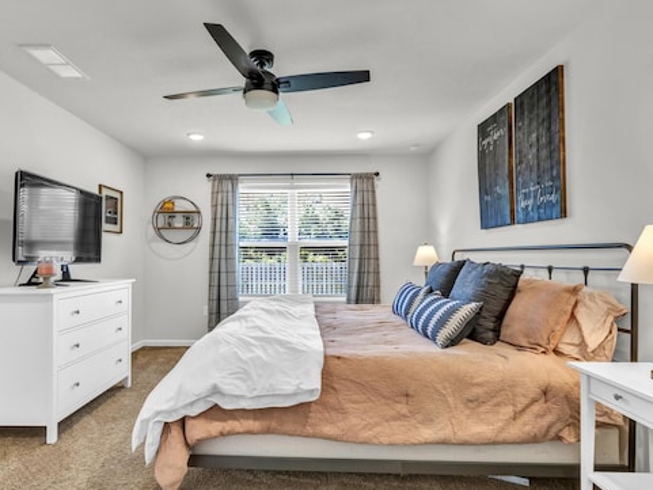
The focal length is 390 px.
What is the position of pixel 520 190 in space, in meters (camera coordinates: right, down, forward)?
(1.38, -0.39, 2.87)

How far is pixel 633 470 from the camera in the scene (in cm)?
188

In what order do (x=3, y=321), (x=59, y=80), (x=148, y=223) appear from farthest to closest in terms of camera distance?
1. (x=148, y=223)
2. (x=59, y=80)
3. (x=3, y=321)

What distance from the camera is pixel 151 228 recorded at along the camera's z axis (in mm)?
4866

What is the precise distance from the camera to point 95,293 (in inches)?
109

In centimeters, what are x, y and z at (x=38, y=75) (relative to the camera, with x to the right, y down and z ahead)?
(-207, -121, 262)

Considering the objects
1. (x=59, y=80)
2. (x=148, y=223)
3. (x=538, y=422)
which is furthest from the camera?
(x=148, y=223)

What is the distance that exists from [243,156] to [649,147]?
406cm

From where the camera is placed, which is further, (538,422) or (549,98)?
(549,98)

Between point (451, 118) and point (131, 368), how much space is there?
12.8ft

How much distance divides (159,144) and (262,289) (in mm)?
2183

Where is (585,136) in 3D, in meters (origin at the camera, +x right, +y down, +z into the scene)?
(1.43, -0.60, 2.25)

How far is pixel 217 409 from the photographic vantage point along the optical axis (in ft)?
5.95

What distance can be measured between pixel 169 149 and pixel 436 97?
3.13 meters

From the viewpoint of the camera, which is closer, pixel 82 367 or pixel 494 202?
pixel 82 367

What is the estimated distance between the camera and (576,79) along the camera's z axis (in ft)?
7.60

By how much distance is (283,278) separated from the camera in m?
5.05

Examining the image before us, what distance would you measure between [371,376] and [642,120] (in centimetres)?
175

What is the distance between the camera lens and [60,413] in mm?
2345

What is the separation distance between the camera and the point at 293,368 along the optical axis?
1845mm

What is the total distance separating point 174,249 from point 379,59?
352 cm

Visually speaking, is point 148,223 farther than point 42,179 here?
Yes

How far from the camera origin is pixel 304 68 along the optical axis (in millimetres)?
2621
